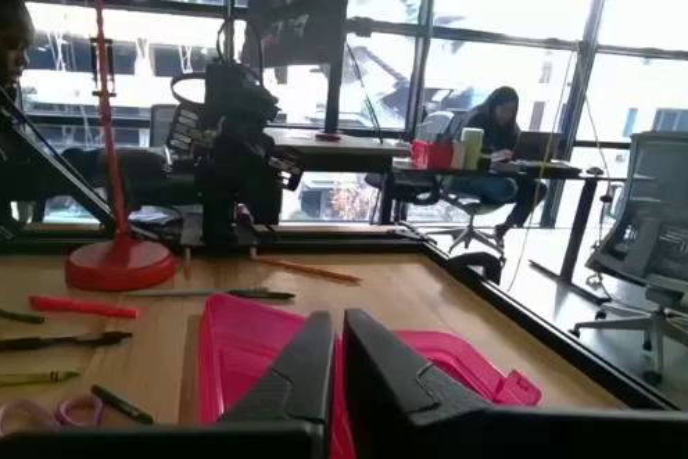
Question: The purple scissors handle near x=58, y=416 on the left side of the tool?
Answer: yes

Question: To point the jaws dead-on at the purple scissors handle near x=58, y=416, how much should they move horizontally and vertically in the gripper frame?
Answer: left 7.7 in, down 7.5 in

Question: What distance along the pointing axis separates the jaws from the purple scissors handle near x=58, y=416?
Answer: about 7.5 in

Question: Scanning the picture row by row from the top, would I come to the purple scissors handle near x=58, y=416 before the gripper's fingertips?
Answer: no

